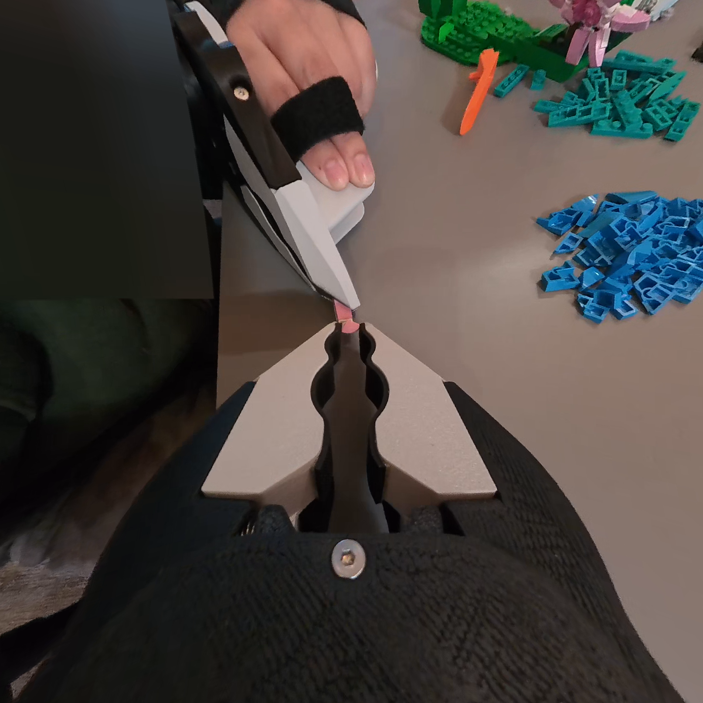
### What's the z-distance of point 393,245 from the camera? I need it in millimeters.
That's 184mm.

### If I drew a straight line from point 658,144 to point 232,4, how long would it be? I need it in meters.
That's roughly 0.249m.

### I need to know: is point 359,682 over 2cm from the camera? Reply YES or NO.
YES

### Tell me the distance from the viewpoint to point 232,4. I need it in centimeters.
13.6cm, roughly.

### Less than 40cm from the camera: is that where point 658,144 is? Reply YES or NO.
YES

